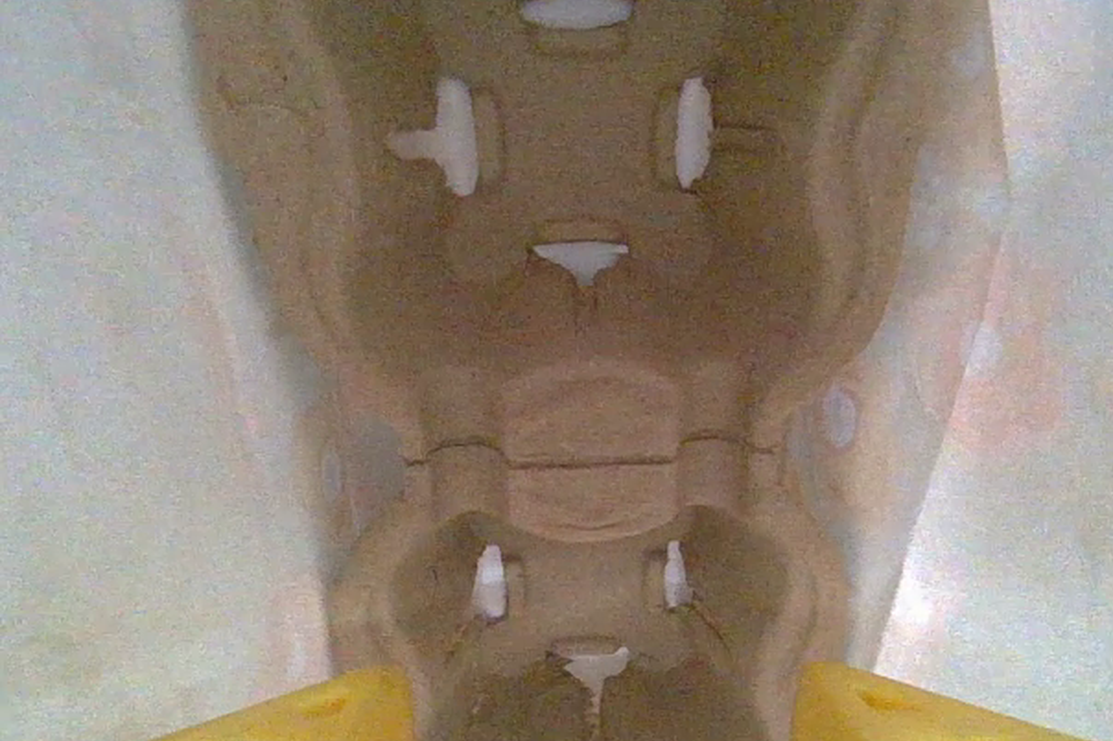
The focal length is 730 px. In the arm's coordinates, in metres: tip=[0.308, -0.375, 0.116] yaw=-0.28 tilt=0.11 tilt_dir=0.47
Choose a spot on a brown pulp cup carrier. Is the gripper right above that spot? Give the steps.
Brown pulp cup carrier: pixel (590, 452)
Going straight down, the gripper lands at: (580, 524)
Gap right in the image: about 0.002 m
Gap up in the image: about 0.015 m
Image right, in the arm's axes = (cos(yaw), sin(yaw)) = (cos(-0.28), sin(-0.28)) = (0.961, -0.276)
Image up, in the arm's axes = (-sin(yaw), cos(yaw)) = (0.276, 0.961)
Move = gap right * image right + gap up * image up = 0.002 * (0.961, -0.276) + 0.015 * (0.276, 0.961) = (0.006, 0.014) m
New position = tip + move = (0.308, -0.375) + (0.006, 0.014) = (0.314, -0.361) m
Length of the move = sqrt(0.006^2 + 0.014^2) = 0.015 m
Lined up (within 0.02 m)? 0.015 < 0.02, so yes
